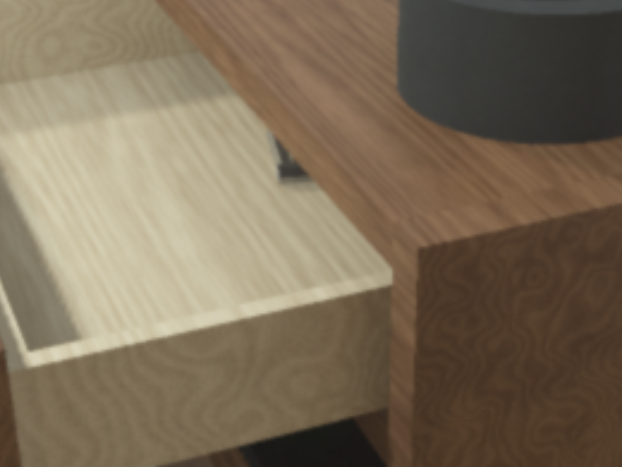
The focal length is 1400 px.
In the comparison between the surface at (249,269) and the surface at (448,65), the closer to the camera is the surface at (448,65).
The distance of the surface at (242,453) from the surface at (596,140) is about 6.8 inches.
Straight-line distance, the surface at (249,269) to the surface at (596,128): 6.2 inches.
Measured in 3D, the distance from the surface at (448,65) to the surface at (139,463) is 6.8 inches.
From where the picture was taken, the surface at (596,140) is about 19.3 inches away.
From the viewpoint of this photo, the surface at (393,314) is 18.0 inches away.
